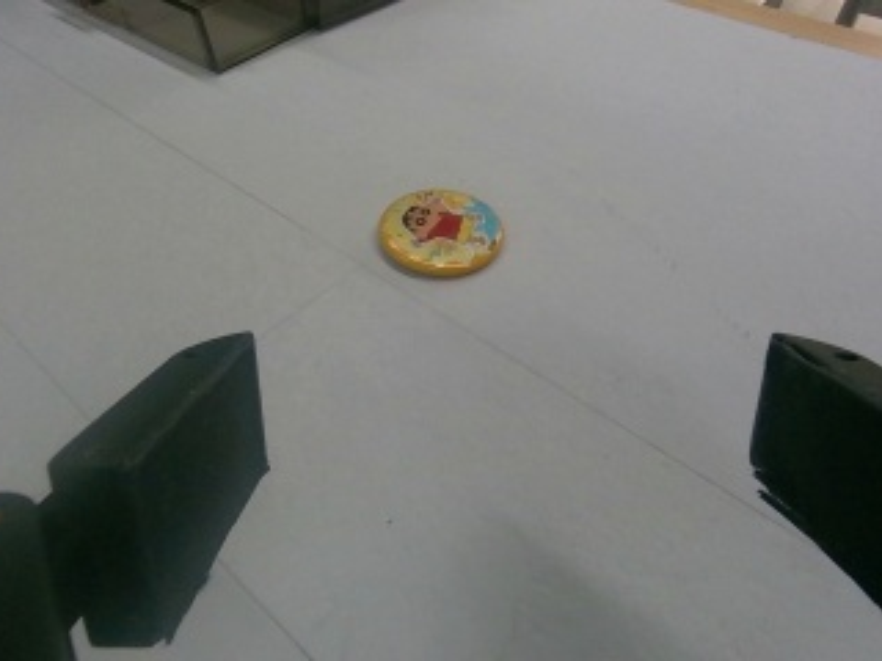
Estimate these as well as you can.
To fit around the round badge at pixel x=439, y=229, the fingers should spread 4.4 centimeters.
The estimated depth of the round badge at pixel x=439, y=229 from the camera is 21.1 centimeters.
